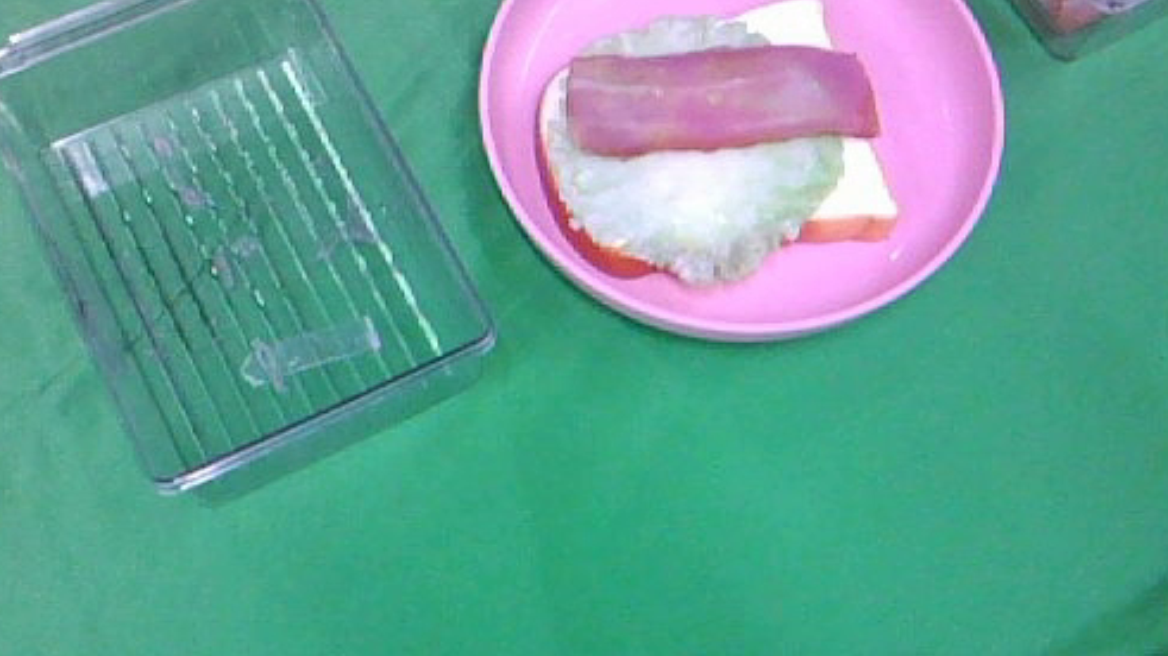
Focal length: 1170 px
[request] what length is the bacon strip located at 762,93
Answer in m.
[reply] 0.125 m.
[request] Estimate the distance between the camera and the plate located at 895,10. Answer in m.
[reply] 0.503 m.
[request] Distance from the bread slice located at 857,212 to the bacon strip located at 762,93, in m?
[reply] 0.061 m.
